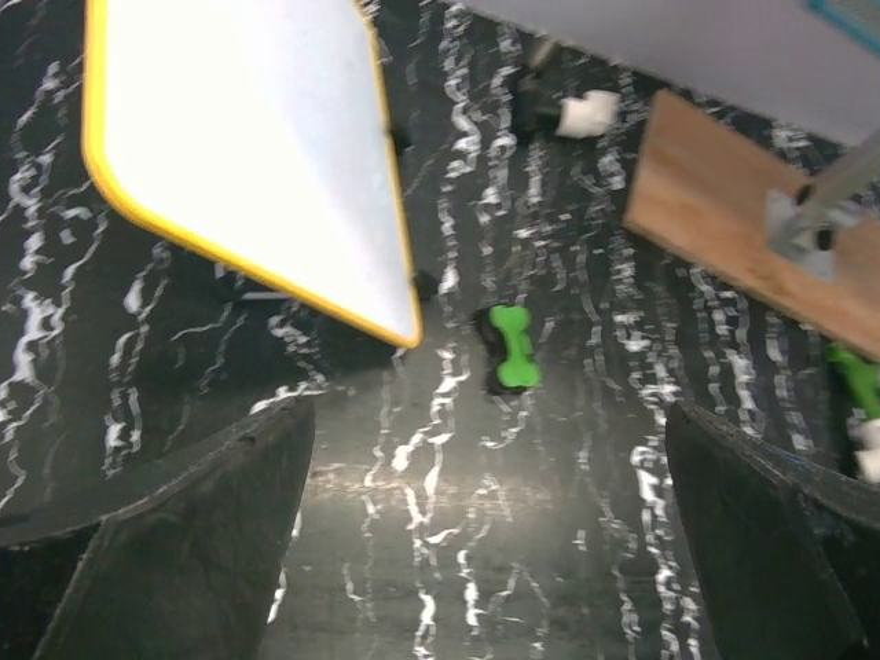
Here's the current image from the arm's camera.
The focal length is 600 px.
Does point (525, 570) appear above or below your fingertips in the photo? Below.
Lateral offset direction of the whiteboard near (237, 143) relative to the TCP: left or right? Left.
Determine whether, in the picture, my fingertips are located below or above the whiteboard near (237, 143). Below.
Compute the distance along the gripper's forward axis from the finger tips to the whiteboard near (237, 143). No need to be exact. 0.20 m.
